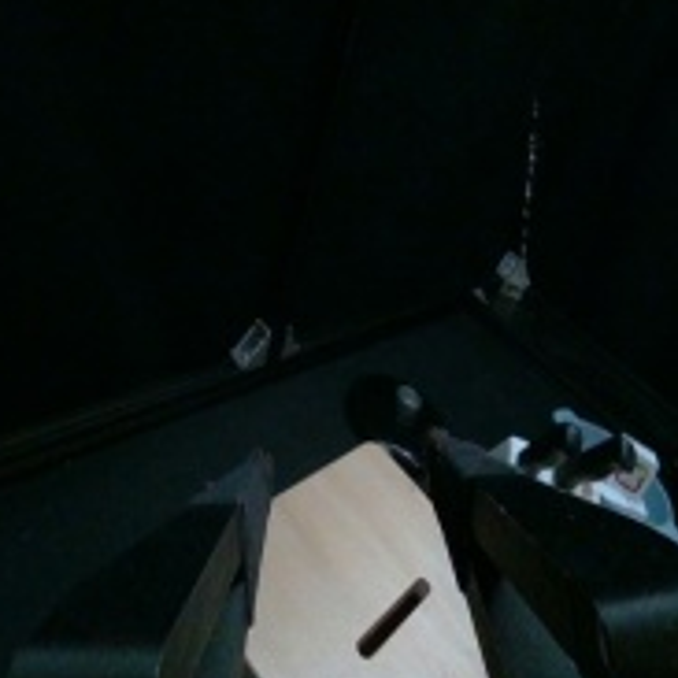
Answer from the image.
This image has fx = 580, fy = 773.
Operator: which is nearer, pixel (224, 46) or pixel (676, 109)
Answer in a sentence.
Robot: Pixel (224, 46) is closer to the camera.
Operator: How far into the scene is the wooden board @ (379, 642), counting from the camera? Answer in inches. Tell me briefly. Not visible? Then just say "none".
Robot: Around 10.3 inches.
